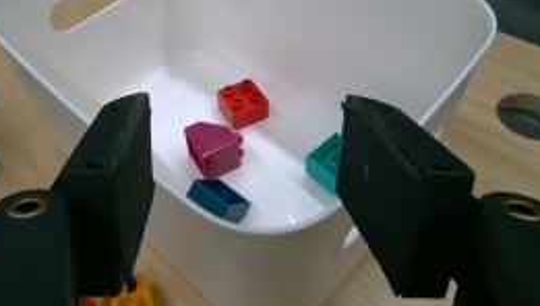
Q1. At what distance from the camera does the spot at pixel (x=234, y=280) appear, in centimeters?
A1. Approximately 19.7 centimeters.

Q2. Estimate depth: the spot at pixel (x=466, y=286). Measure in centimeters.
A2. Estimated at 8.0 centimeters.

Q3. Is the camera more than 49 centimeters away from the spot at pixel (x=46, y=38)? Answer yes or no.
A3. No

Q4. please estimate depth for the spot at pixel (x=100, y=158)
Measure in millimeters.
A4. 76 millimeters, roughly.

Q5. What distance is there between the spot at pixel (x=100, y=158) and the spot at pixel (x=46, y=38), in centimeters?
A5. Close to 28.0 centimeters.

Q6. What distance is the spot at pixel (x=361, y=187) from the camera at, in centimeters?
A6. About 10.1 centimeters from the camera.

